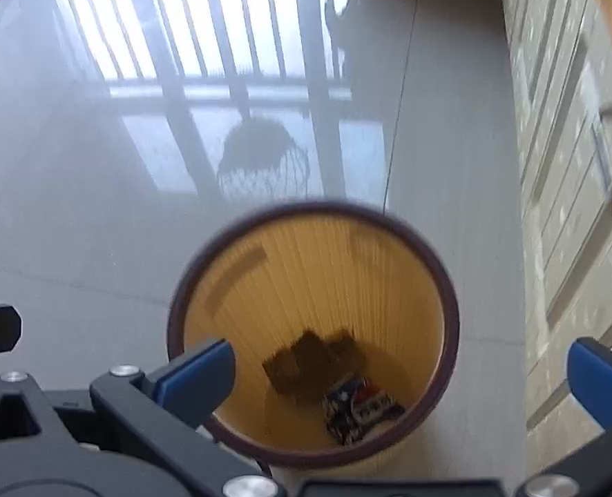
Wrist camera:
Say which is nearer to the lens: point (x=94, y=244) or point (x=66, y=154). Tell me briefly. Point (x=94, y=244) is nearer the lens.
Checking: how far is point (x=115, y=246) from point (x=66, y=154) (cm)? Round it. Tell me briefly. I'd say 31 cm.
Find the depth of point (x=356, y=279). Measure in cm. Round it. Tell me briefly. It's about 56 cm away.
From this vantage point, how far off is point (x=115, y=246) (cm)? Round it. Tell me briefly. Somewhere near 84 cm.
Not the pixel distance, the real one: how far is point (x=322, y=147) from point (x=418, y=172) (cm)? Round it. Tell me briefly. Around 18 cm, point to point.
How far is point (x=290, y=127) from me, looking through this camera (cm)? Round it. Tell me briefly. I'd say 94 cm.
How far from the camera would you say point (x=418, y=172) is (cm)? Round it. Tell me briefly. 83 cm.
